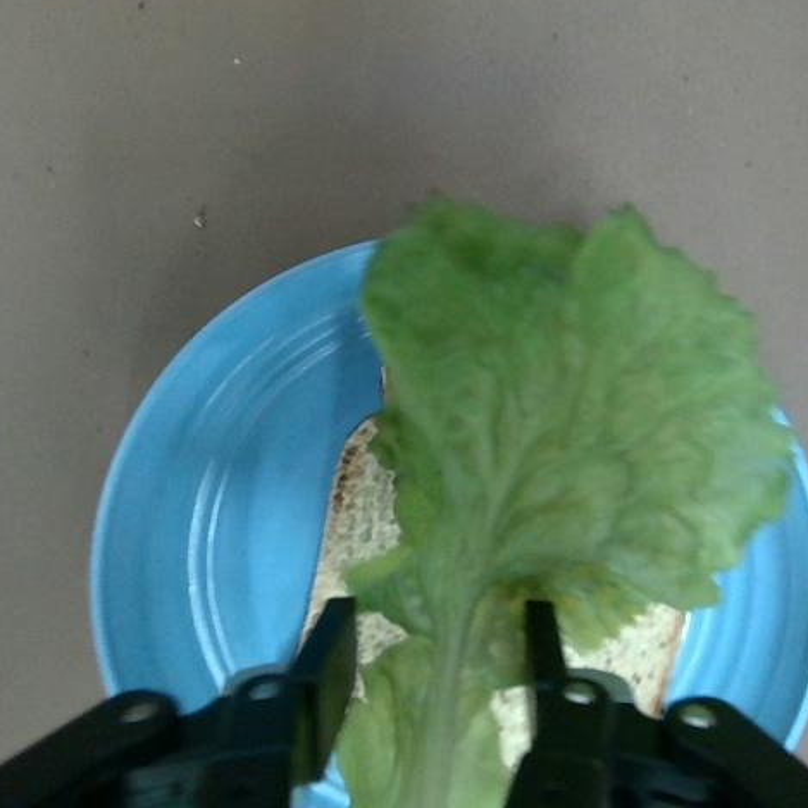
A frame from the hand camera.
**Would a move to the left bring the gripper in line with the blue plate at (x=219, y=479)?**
yes

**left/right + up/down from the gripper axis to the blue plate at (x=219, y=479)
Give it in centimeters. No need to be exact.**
The in-plane displacement from the gripper axis to the blue plate at (x=219, y=479) amounts to 6 cm left and 3 cm up.

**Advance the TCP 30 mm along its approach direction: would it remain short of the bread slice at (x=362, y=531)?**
no

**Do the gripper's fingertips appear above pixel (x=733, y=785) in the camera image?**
Yes.

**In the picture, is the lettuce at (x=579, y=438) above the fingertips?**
Yes.

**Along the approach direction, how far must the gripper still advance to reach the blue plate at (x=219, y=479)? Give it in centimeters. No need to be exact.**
The approach depth from the fingertips to the blue plate at (x=219, y=479) is about 3 cm.

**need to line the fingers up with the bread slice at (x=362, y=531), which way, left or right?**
The lateral correction needed for the bread slice at (x=362, y=531) is to the left.

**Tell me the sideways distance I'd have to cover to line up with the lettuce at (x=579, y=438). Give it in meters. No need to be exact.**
In the left-right direction, the lettuce at (x=579, y=438) is displaced from the claw by 0.03 m right.

